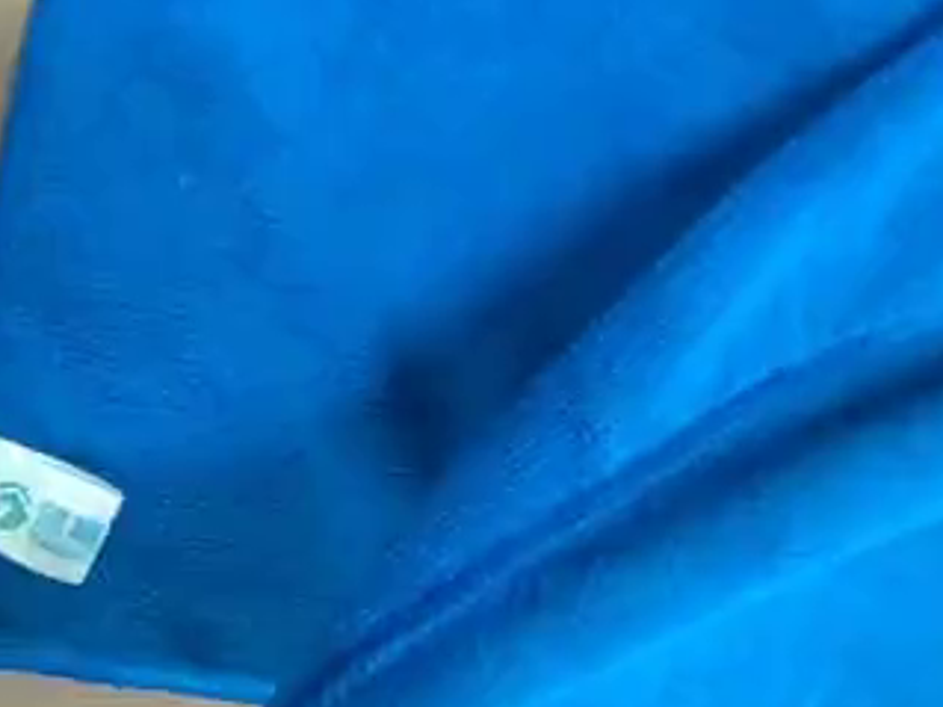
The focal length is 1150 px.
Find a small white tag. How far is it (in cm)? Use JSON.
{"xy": [25, 504], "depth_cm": 22.9}
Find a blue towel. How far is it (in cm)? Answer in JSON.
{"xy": [400, 190], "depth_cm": 22.0}
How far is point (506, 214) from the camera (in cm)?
22.8
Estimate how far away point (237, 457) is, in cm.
23.7
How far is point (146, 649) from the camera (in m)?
0.253
